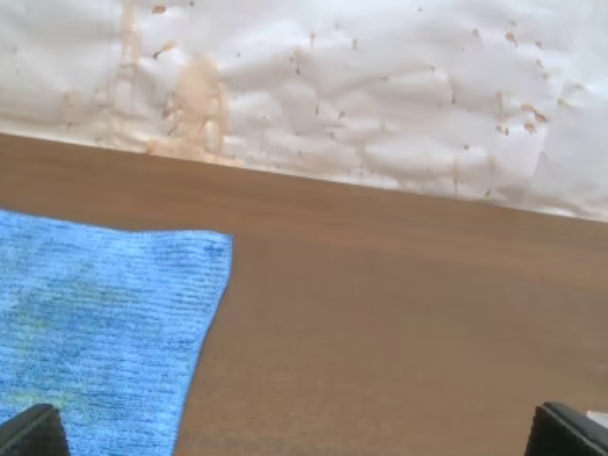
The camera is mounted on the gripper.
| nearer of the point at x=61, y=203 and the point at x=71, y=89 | The point at x=61, y=203. |
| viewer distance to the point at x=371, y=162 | 0.603 metres. |
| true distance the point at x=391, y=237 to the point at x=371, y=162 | 0.124 metres. |
